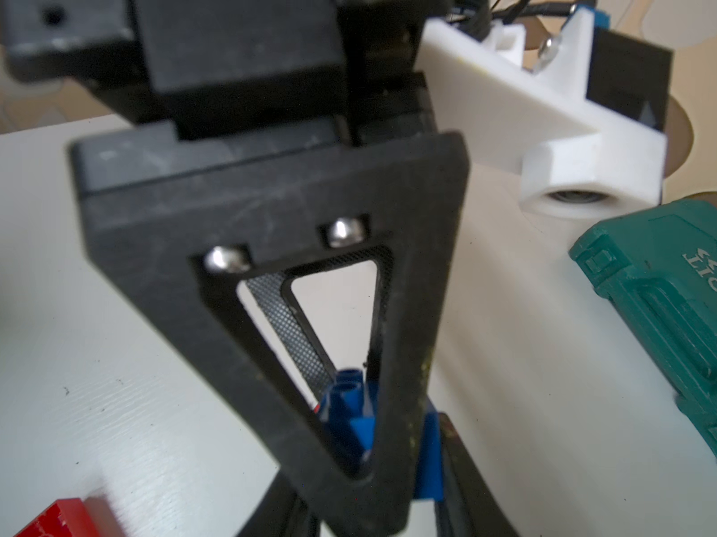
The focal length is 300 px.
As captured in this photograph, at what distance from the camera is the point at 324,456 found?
63 mm

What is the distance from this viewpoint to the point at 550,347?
29.1 cm

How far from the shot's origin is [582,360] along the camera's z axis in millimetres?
287

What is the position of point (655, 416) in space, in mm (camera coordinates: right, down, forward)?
(276, 129, 264)

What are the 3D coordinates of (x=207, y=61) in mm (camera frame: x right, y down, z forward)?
(-22, -28, 45)

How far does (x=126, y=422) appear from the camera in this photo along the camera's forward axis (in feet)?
0.78

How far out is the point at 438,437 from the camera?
0.257 feet

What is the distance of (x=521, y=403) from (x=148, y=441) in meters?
0.30

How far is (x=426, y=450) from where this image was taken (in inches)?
3.01

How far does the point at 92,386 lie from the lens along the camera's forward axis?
9.79 inches

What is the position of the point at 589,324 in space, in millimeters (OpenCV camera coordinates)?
(249, 56, 309)

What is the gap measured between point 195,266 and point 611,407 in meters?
0.36

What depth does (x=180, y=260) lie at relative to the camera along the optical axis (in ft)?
0.17

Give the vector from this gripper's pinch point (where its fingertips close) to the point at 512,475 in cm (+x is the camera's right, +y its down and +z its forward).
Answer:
(11.6, 10.4, 13.8)

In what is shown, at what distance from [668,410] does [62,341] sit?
540 millimetres

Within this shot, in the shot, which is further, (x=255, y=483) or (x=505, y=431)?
(x=505, y=431)

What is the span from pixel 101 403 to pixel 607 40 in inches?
13.82

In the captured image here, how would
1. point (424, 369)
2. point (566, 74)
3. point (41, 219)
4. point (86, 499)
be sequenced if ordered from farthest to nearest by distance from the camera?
point (41, 219) → point (86, 499) → point (566, 74) → point (424, 369)

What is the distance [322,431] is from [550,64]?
0.11m

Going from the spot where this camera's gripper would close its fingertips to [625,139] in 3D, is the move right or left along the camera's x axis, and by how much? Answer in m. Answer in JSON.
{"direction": "right", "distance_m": 0.070}

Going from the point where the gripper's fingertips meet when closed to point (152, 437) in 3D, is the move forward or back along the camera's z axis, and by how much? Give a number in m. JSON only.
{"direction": "forward", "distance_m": 0.138}

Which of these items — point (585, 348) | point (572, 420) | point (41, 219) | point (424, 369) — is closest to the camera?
point (424, 369)

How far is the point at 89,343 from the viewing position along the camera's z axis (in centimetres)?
26.6

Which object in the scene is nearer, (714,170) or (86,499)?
(86,499)

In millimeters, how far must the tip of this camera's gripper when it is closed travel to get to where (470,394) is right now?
198

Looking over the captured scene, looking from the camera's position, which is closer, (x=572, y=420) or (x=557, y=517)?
(x=557, y=517)

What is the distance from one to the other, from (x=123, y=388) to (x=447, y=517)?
0.891 ft
